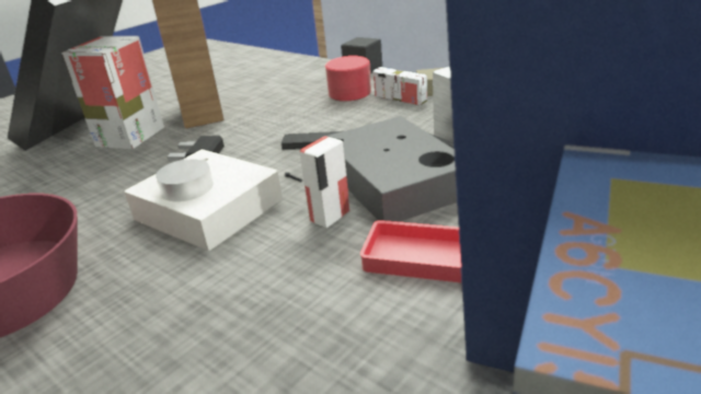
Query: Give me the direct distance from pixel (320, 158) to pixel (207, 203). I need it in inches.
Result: approximately 3.2 in
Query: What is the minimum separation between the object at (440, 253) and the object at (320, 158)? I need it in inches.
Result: approximately 1.3 in
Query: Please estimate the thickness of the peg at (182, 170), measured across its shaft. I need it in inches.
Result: approximately 1.4 in
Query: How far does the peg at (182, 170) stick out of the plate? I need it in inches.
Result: approximately 0.5 in
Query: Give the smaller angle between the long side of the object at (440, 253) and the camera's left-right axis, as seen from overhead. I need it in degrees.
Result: approximately 17 degrees
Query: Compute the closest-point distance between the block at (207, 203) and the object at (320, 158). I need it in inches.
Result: approximately 1.5 in
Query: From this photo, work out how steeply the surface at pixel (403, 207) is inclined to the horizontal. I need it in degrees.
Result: approximately 90 degrees
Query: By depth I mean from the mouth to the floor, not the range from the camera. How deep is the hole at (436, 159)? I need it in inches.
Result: approximately 0.4 in
